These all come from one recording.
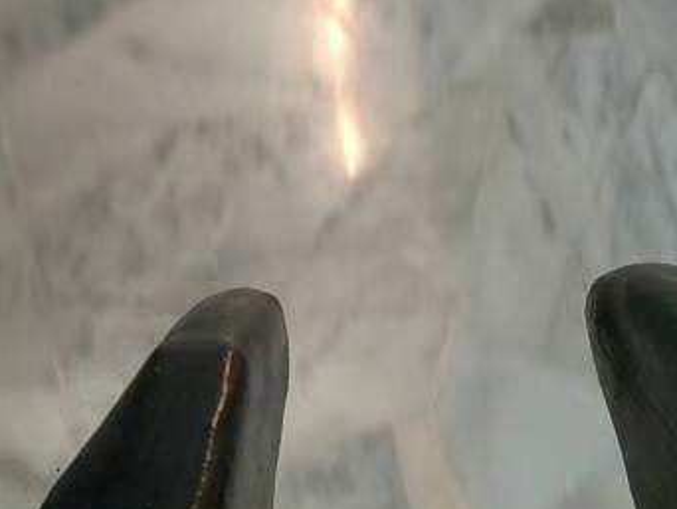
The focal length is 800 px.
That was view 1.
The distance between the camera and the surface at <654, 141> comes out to 0.87 m.
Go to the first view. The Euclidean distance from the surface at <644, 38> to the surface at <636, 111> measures 0.09 m.
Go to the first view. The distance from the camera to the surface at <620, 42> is 0.89 m.
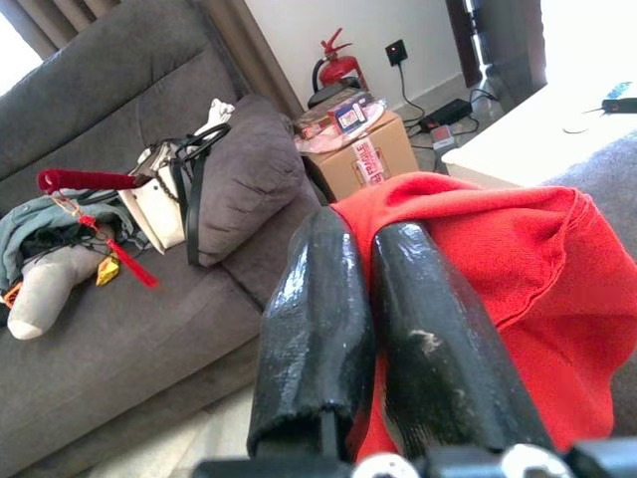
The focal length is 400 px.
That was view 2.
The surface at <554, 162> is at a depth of 0.64 m.
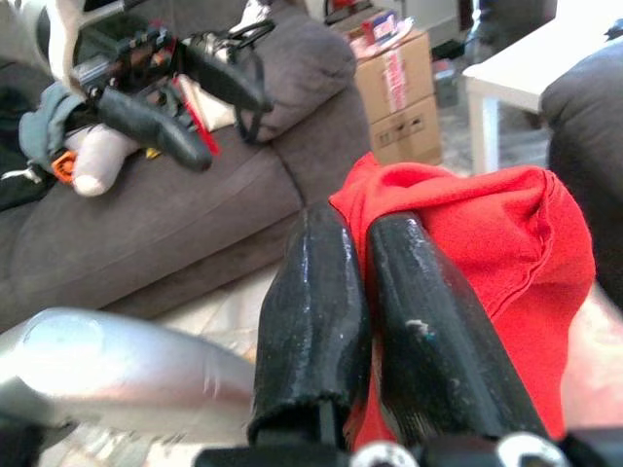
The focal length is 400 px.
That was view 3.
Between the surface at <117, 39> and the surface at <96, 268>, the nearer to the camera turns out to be the surface at <117, 39>.
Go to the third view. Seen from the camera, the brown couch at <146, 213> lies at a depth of 0.87 m.
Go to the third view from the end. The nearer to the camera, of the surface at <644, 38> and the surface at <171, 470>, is the surface at <171, 470>.
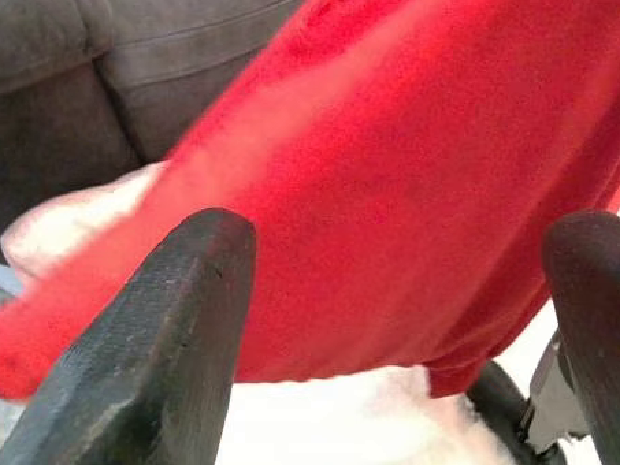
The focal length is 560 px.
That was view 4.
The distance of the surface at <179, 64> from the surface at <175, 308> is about 0.52 m.
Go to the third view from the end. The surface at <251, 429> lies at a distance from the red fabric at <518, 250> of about 0.06 m.
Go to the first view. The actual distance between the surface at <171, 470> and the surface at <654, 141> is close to 0.89 m.
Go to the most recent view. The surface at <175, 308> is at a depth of 0.07 m.
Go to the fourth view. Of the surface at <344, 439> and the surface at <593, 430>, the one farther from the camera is the surface at <344, 439>.
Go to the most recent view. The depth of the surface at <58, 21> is 0.44 m.
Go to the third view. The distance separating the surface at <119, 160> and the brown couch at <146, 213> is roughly 0.13 m.
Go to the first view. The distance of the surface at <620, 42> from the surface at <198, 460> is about 0.92 m.
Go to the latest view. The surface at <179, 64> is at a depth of 0.54 m.
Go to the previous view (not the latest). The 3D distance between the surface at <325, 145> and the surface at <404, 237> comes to 0.84 m.
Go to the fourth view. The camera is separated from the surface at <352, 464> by 0.68 m.
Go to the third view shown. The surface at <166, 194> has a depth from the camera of 0.87 m.
